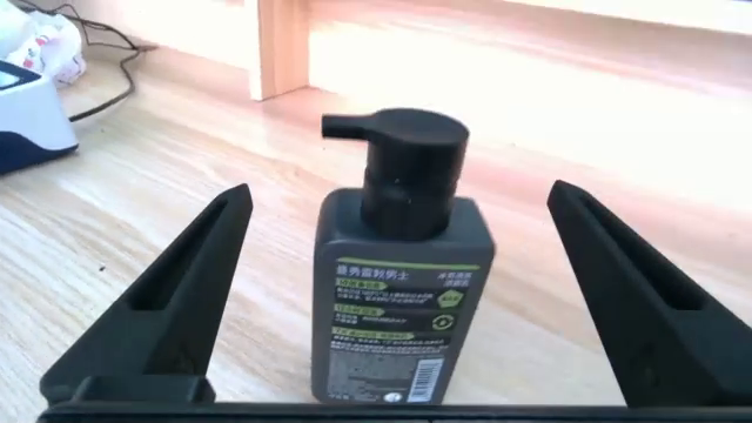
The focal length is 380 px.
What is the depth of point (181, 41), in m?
0.701
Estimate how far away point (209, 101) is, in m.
0.500
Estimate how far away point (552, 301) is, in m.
0.260
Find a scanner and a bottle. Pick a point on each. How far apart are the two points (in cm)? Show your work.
Scanner: pixel (38, 136), depth ≈ 32.2 cm
Bottle: pixel (403, 254), depth ≈ 12.2 cm
Difference across the image ≈ 30.8 cm
Depth difference = 32.2 - 12.2 = 20.0 cm
Total distance = sqrt(difference across the image^2 + depth difference^2) = sqrt(30.8^2 + 20.0^2) = 36.7 cm
